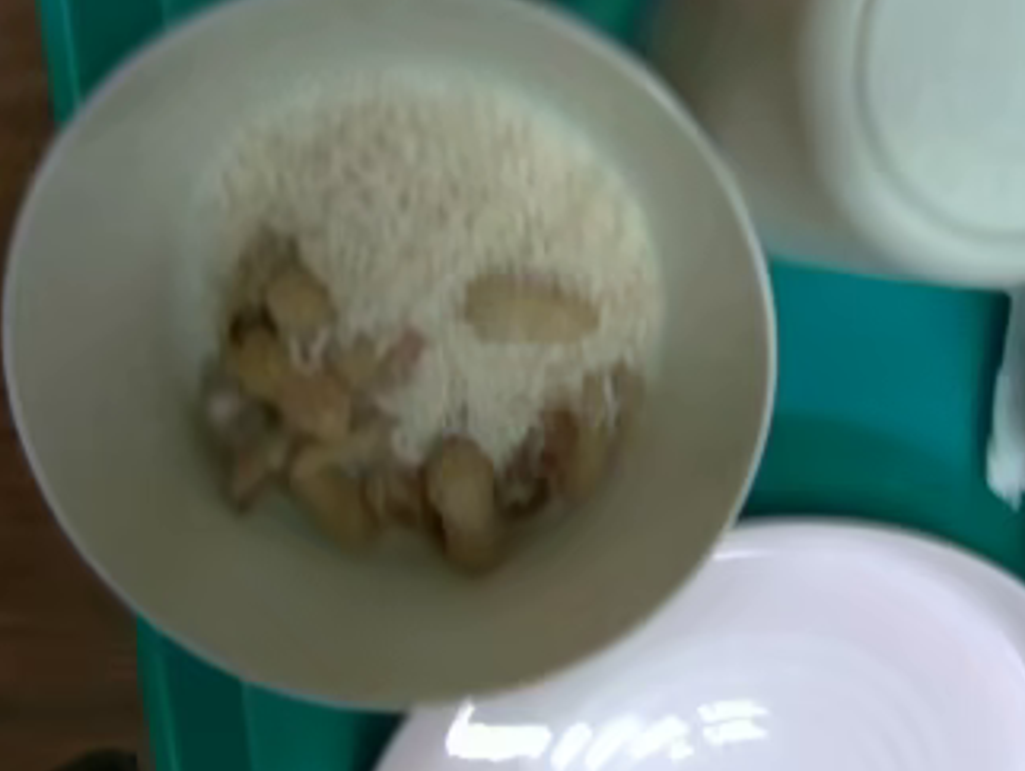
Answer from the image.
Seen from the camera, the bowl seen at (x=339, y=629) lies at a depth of 19 cm.
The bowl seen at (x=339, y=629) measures 12 cm across.
